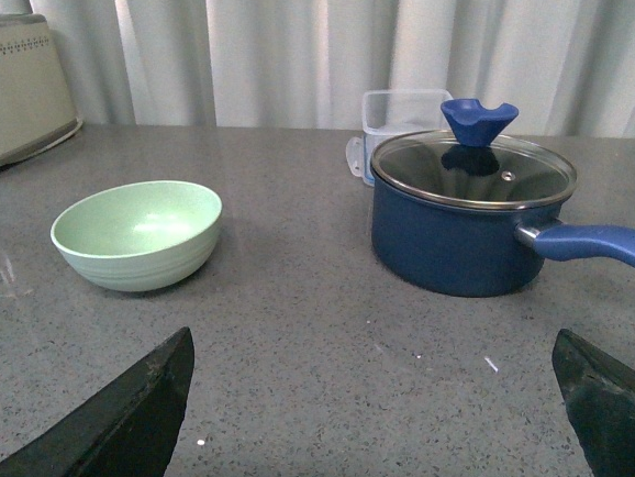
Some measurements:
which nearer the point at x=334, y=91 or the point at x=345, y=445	point at x=345, y=445
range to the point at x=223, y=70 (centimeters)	73.6
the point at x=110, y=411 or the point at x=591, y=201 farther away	point at x=591, y=201
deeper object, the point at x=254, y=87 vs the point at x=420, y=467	point at x=254, y=87
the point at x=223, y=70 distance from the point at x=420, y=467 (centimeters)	67.9
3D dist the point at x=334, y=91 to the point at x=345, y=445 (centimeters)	60.7
